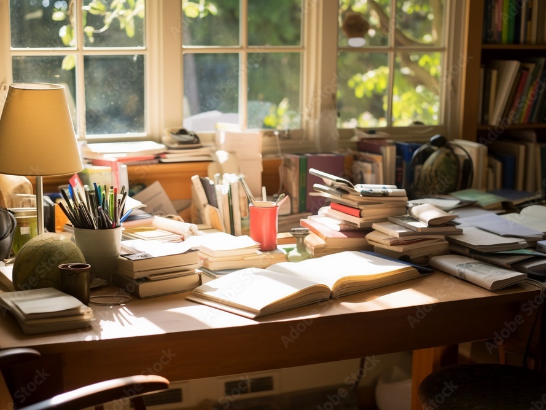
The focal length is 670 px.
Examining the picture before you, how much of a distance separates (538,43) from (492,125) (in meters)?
0.46

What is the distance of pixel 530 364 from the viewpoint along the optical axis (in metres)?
2.30

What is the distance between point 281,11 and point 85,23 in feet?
2.81

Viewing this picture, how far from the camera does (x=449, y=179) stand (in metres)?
2.91

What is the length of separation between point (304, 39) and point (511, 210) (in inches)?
46.4

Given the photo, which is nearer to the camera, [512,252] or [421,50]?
[512,252]

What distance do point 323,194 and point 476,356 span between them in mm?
1252

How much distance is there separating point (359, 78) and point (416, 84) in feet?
1.06

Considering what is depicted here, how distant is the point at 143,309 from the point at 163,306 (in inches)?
2.1

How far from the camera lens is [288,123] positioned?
3079 millimetres

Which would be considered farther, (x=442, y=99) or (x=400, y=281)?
(x=442, y=99)

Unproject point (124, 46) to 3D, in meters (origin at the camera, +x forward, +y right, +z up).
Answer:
(2.75, -0.61, 0.65)

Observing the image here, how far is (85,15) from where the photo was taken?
2665mm

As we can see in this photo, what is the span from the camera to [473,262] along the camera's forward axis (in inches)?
80.2

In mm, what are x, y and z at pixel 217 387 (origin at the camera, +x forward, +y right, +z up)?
(2967, -246, -811)

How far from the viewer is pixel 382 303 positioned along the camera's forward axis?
5.80 ft

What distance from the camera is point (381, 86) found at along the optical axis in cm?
322

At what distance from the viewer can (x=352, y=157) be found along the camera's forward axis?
9.86 feet

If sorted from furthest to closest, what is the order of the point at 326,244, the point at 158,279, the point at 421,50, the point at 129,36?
1. the point at 421,50
2. the point at 129,36
3. the point at 326,244
4. the point at 158,279

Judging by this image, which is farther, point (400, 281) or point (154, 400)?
point (154, 400)

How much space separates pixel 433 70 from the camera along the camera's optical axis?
330 cm

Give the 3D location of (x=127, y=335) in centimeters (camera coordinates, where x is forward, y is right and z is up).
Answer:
(150, -33, -29)

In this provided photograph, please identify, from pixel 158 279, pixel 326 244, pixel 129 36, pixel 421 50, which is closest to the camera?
pixel 158 279
